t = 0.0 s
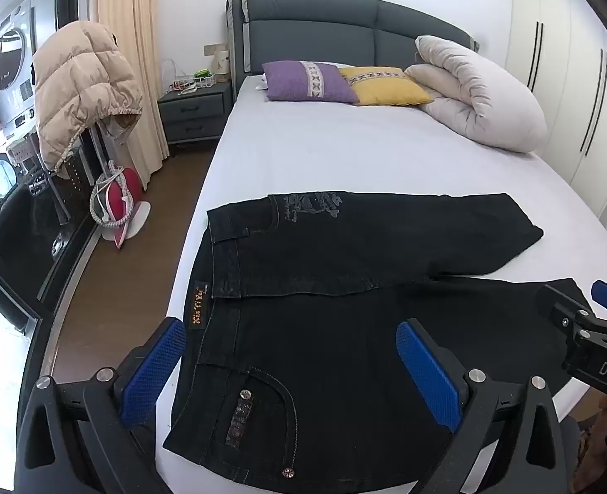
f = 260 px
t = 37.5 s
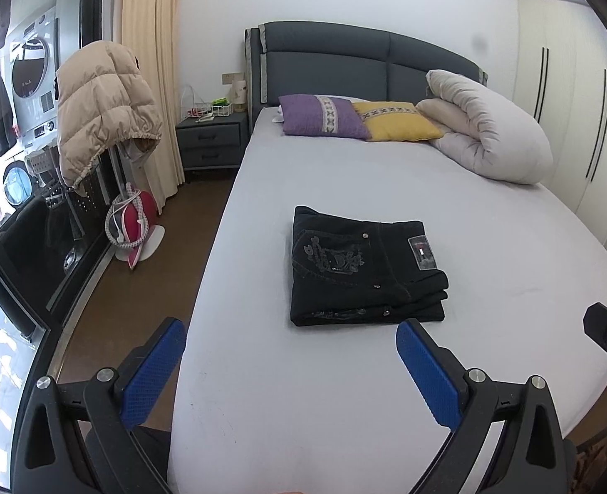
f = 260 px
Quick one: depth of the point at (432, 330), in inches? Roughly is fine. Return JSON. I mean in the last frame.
{"value_in": 21}

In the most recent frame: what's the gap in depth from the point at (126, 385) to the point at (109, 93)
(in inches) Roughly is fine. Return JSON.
{"value_in": 41}

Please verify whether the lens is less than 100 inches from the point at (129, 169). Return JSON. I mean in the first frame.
{"value": true}

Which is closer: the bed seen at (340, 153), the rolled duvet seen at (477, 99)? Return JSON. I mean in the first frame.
{"value": "bed"}

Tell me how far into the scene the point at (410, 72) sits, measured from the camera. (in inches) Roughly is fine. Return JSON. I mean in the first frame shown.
{"value_in": 49}

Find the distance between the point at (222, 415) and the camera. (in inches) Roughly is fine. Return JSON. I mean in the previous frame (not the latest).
{"value_in": 8}

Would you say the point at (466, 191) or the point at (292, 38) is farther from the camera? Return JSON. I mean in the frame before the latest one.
{"value": "point at (292, 38)"}

